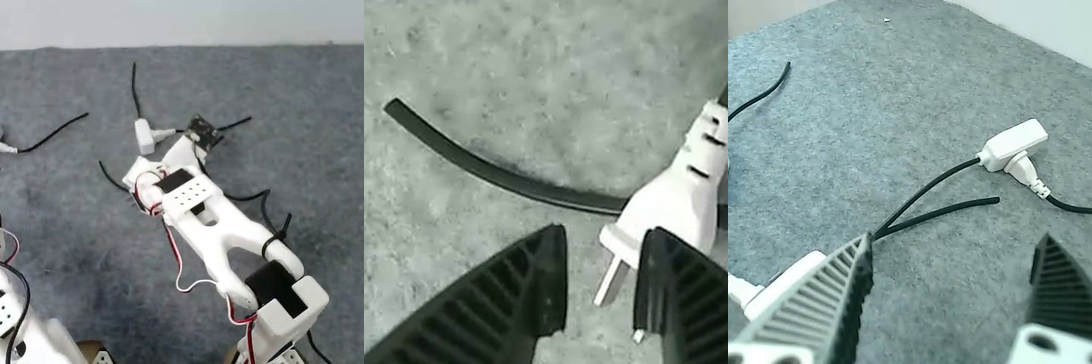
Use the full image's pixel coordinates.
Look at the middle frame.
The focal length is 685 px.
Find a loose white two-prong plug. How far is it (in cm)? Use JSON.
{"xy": [675, 200], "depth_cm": 14.5}
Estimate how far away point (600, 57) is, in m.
0.163
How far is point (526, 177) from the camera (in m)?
0.178
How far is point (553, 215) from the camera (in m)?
0.177
